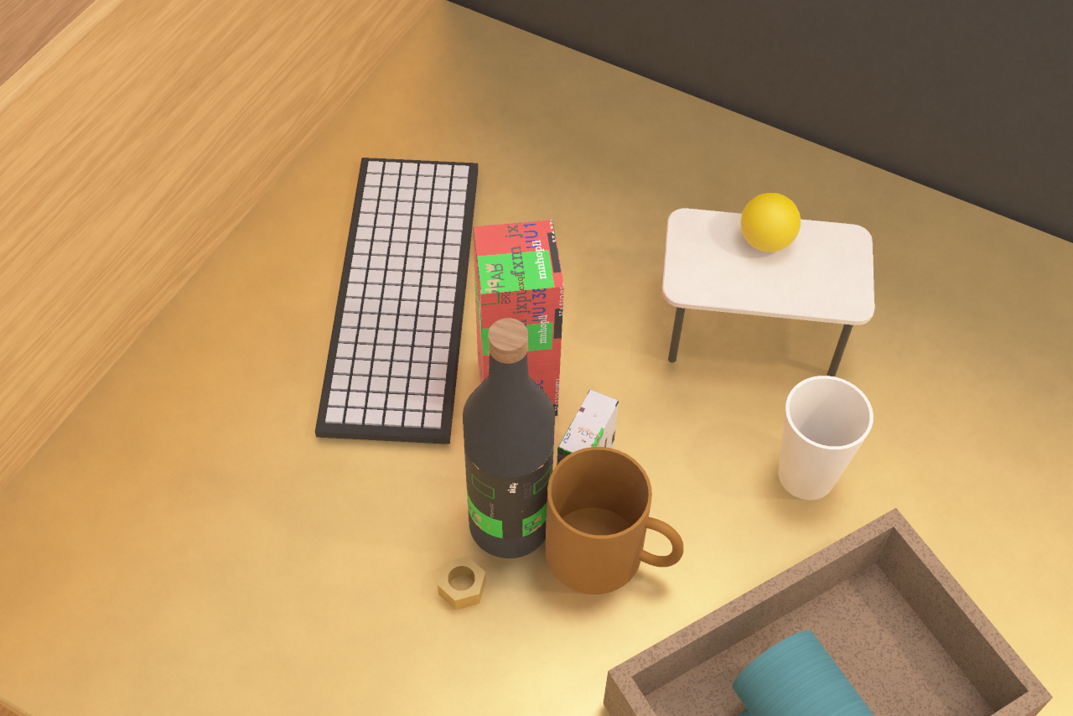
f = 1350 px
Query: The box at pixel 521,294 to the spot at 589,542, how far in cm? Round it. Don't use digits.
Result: Twenty-two centimetres
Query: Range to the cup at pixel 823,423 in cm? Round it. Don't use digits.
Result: One hundred twenty-six centimetres
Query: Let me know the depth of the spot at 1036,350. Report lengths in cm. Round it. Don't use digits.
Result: One hundred thirty-eight centimetres
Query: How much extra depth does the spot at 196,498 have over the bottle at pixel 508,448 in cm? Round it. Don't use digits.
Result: Nineteen centimetres
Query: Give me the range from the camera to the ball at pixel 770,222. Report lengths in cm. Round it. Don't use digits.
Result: One hundred twenty-six centimetres
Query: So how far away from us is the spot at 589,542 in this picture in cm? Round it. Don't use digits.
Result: One hundred thirteen centimetres
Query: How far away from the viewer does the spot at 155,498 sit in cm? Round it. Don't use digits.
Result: One hundred twenty-seven centimetres
